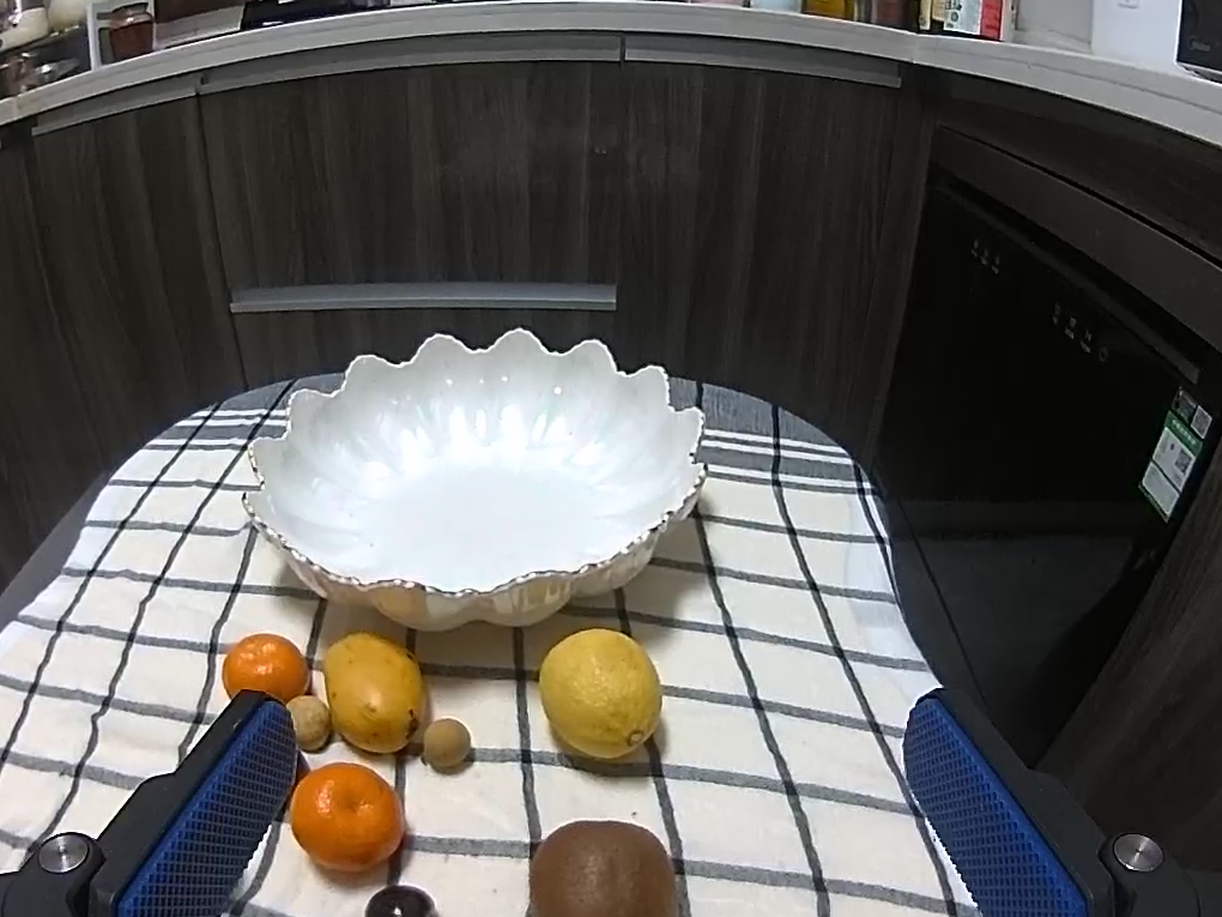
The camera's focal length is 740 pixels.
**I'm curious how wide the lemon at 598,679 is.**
5.2 centimeters.

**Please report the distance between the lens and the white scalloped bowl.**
50.4 centimeters.

